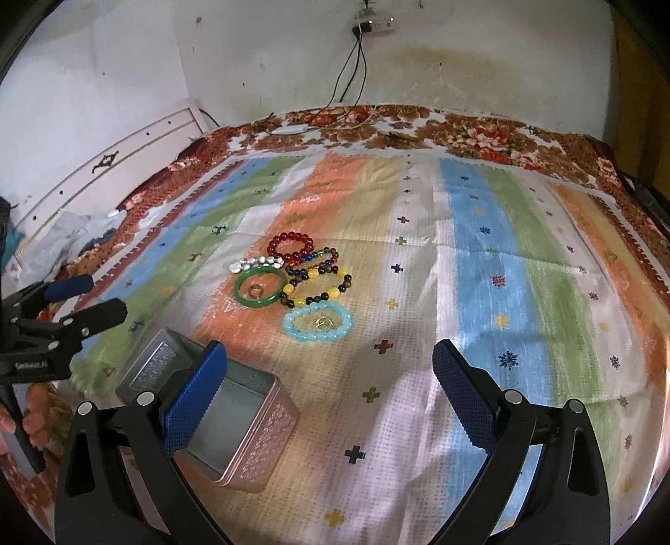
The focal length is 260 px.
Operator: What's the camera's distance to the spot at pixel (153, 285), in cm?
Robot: About 36.3cm
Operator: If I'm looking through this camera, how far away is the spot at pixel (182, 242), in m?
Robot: About 0.448m
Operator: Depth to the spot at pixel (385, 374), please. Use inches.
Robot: About 8.8in
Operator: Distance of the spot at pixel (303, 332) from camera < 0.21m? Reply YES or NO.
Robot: NO
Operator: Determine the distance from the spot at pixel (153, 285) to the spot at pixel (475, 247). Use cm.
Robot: About 52.4cm
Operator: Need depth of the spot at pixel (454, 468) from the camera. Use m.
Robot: About 0.149m
